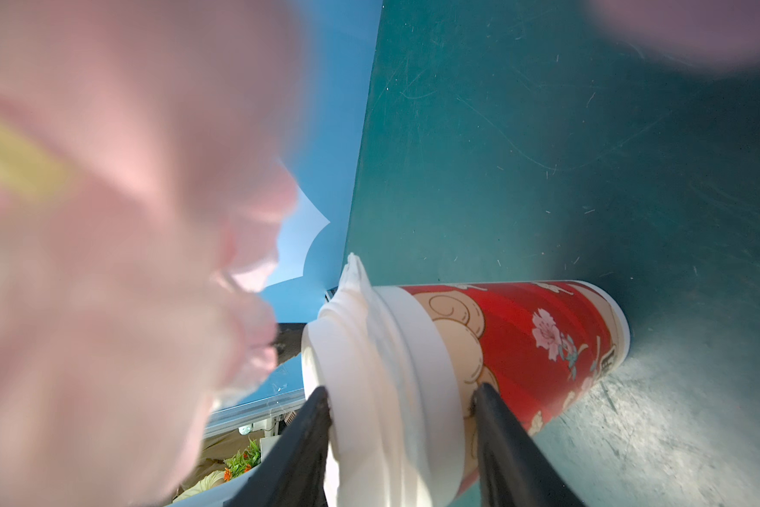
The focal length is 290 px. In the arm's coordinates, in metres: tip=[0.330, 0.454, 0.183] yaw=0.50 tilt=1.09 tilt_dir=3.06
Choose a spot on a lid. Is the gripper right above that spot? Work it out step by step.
Lid: at (384, 378)
Going straight down, the gripper lands at: (395, 413)
Offset right in the picture ~ 0.006 m, ignoring height (the point only appears left of the landing spot because of the viewpoint)
Offset up in the picture ~ 0.013 m
Picture right, in the arm's axes = (cos(yaw), sin(yaw)) = (cos(0.50), sin(0.50)) = (0.878, 0.479)
Picture up, in the arm's axes = (-sin(yaw), cos(yaw)) = (-0.479, 0.878)
Move = offset right * picture right + offset up * picture up = 0.006 * (0.878, 0.479) + 0.013 * (-0.479, 0.878) = (-0.001, 0.014) m
New position = tip + move = (0.330, 0.454) + (-0.001, 0.014) = (0.329, 0.468) m
Length of the move = sqrt((-0.001)**2 + 0.014**2) = 0.014 m
Lined up (within 0.02 m)? 0.014 < 0.02, so yes
